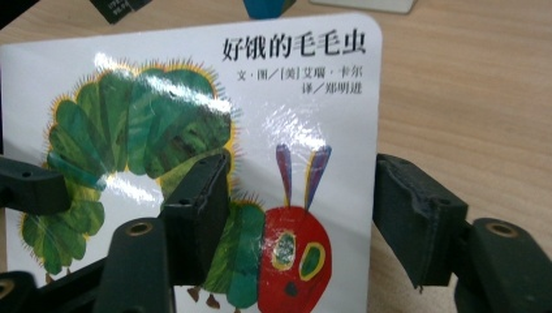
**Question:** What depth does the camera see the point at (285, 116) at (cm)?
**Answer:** 8.4 cm.

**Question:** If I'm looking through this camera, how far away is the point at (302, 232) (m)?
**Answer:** 0.095 m.

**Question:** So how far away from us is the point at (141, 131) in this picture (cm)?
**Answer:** 11.7 cm.

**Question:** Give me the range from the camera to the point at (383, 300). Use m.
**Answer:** 0.114 m.

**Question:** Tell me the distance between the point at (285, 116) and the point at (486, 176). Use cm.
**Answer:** 10.5 cm.

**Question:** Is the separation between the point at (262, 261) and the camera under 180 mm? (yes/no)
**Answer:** Yes.

